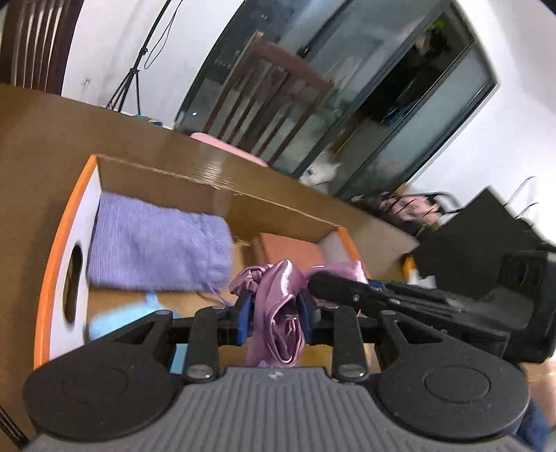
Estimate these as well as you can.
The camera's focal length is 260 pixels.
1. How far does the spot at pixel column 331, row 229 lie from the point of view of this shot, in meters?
0.369 m
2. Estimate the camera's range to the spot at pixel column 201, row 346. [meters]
0.073 m
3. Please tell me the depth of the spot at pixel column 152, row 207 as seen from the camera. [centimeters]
23.4 cm
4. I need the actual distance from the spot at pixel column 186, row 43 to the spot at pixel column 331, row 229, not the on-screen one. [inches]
61.3 in
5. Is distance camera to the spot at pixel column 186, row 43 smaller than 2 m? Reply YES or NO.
YES
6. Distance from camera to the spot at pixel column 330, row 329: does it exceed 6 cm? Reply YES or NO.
YES
